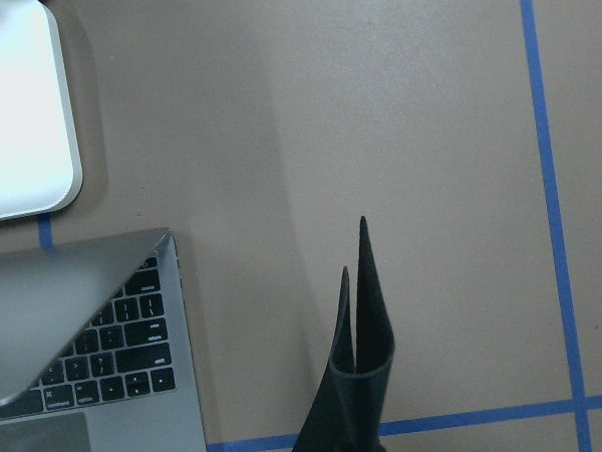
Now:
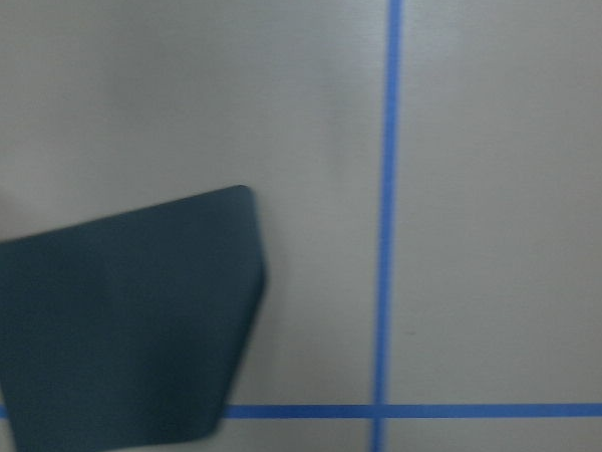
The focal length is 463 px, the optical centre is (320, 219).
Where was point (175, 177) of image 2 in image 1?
[363, 210]
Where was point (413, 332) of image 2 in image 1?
[598, 326]
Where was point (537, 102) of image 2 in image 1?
out of view
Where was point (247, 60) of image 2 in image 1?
[414, 100]
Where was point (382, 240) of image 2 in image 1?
[557, 244]
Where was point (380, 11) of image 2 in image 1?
[525, 43]
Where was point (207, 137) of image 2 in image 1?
[387, 171]
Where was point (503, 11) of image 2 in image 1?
out of view
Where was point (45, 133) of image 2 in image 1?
[243, 185]
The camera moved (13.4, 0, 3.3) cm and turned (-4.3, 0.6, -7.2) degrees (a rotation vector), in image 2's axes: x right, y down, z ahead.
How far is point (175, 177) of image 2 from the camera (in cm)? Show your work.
Same point in image 1: (363, 210)
Lens distortion: small
Without the rotation = (363, 210) rotated by (4.3, -0.6, 7.2) degrees = (361, 180)
Parallax in x = 361 - 175 = 186 px
Pixels from centre = 361 - 320 = 41 px
Depth = (focal length × move right - pixels from centre × move ahead) / parallax = (463 × 13.4 - 41 × 3.3) / 186 = (6204.2 - 135.3) / 186 = 6068.9 / 186 = 32.6 cm
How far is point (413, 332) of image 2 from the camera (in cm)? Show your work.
Same point in image 1: (598, 326)
Lens distortion: small
Without the rotation = (598, 326) rotated by (4.3, -0.6, 7.2) degrees = (574, 322)
Parallax in x = 574 - 413 = 161 px
Pixels from centre = 574 - 320 = 254 px
Depth = (focal length × move right - pixels from centre × move ahead) / parallax = (463 × 13.4 - 254 × 3.3) / 161 = (6204.2 - 838.2) / 161 = 5366 / 161 = 33.3 cm
